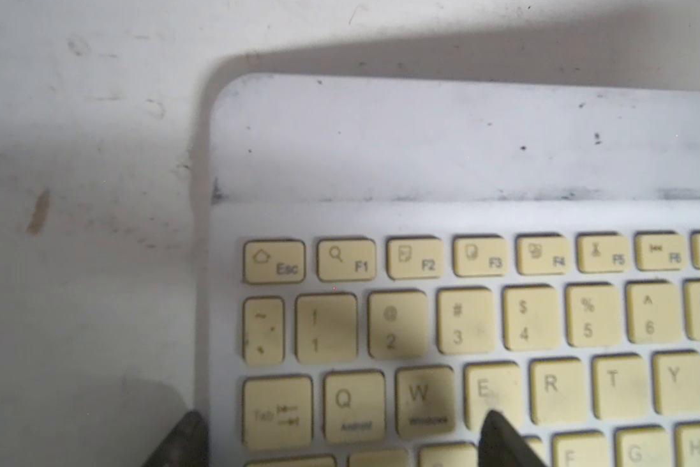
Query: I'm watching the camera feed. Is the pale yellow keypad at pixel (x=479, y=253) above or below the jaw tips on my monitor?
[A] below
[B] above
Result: [B] above
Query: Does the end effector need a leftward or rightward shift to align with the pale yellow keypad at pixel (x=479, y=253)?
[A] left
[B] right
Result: [B] right
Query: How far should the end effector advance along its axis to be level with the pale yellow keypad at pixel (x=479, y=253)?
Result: 2.0 cm
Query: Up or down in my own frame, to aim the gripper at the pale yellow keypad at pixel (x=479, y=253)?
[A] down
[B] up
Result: [B] up
